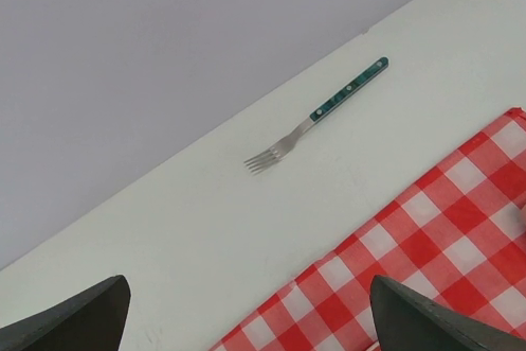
> Is the teal handle in the direction the gripper goes when it moves left in the camera image?
no
> Which sideways direction, right or left, would not bring the gripper nearer to the teal handle as the camera sees it?
left
